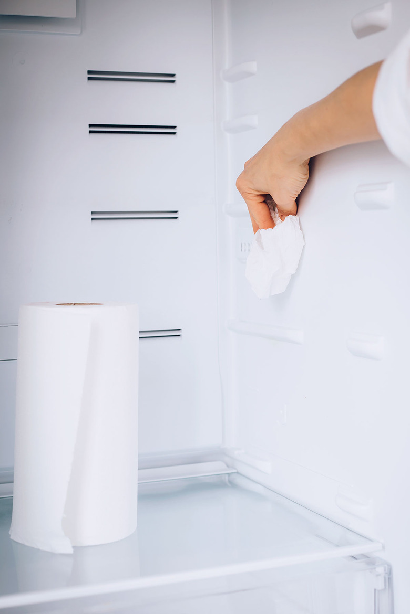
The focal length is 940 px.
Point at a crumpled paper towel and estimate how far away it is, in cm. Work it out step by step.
Pixel: (274, 255)
Edges: (259, 297), (289, 216)
Size in pixels = √((289 - 259)² + (297 - 216)²) = 86 px
True size ≈ 9.5 cm
Distance from the camera = focal length × true size / size in pixels = 940 × 9.5 / 86 = 103.8 cm
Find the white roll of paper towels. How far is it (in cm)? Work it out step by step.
Pixel: (76, 424)
Edges: (71, 551), (82, 304)
Size in pixels = √((82 - 71)² + (551 - 304)²) = 247 px
True size ≈ 24.8 cm
Distance from the camera = focal length × true size / size in pixels = 940 × 24.8 / 247 = 94.4 cm
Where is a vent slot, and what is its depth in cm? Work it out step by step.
Pixel: (130, 129)
Edges: (88, 128), (176, 130)
Size in pixels = √((176 - 88)² + (130 - 128)²) = 88 px
True size ≈ 10.8 cm
Distance from the camera = focal length × true size / size in pixels = 940 × 10.8 / 88 = 115.4 cm
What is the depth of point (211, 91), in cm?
119.2
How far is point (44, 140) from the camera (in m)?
1.13
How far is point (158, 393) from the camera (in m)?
1.19
